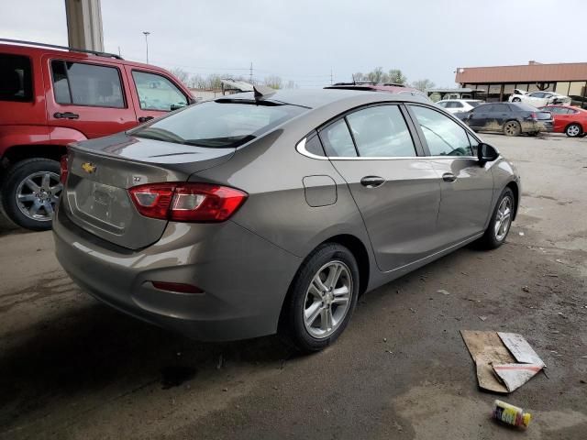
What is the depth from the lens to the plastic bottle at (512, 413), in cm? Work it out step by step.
Opposite edges: (493, 409), (529, 422)
True size across the line of sight ≈ 19.4 cm
Size in pixels = √((529 - 493)² + (422 - 409)²) = 38 px
Focal length ≈ 460 px
Distance = focal length × true size / size in pixels = 460 × 19.4 / 38 = 234.8 cm
